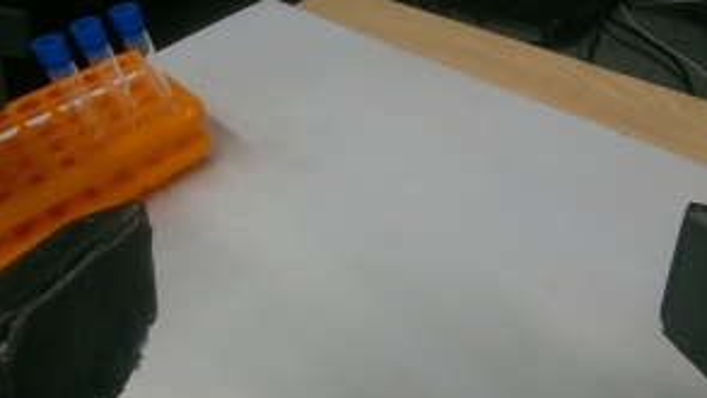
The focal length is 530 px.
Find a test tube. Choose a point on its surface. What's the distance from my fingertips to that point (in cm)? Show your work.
Where the fingertips would meet: pixel (395, 222), depth ≈ 11.2 cm
Test tube: pixel (51, 49), depth ≈ 27.8 cm
Ahead = object depth - fingertip depth = 27.8 - 11.2 = 16.6 cm
Right of the fingertips ≈ -17.0 cm
Down from the fingertips ≈ -8.3 cm
Total distance = √(ahead² + right² + down²) = √(16.6² + (-17.0)² + (-8.3)²) = 25.2 cm
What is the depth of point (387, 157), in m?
0.356
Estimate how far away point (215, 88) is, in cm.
45.3
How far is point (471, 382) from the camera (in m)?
0.236
